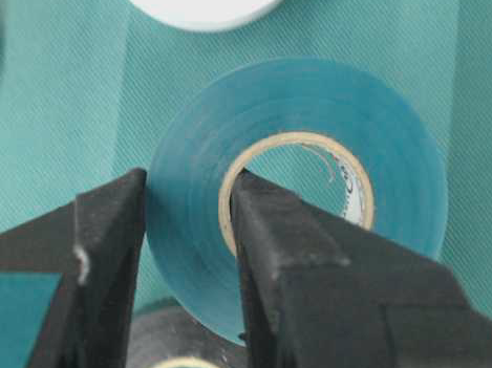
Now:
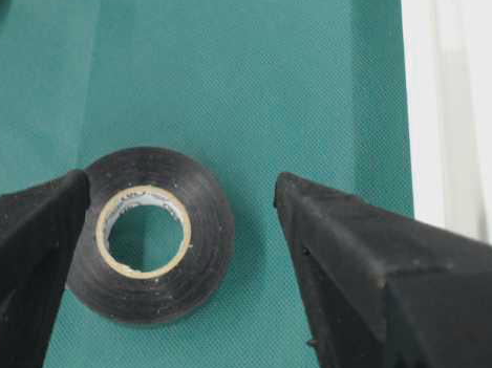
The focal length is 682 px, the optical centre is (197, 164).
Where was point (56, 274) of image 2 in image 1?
on the gripper
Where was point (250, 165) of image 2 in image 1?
hidden
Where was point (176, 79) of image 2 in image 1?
hidden
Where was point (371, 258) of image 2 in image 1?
on the gripper
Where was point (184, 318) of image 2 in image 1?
out of view
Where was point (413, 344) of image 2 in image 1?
on the gripper
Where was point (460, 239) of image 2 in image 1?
on the gripper
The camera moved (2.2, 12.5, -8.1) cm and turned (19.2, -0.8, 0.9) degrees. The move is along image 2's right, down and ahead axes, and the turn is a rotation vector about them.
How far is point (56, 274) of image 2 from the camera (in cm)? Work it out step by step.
Same point in image 1: it moves with the camera, so can't triangulate
Estimated depth ≈ 13.2 cm
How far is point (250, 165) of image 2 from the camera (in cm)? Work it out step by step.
Same point in image 1: hidden, so can't triangulate
Estimated depth ≈ 29.3 cm
